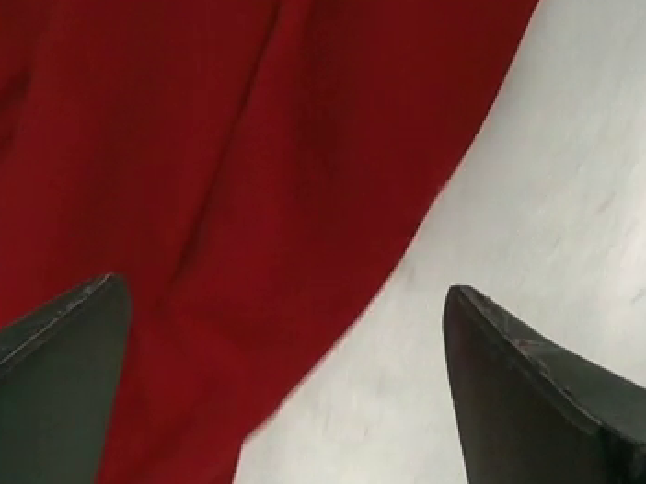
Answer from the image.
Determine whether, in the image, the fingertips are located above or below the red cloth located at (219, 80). Below.
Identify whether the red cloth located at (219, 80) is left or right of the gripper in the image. Left.
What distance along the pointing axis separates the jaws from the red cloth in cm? 13.7 centimeters.
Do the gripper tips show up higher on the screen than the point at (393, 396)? Yes.
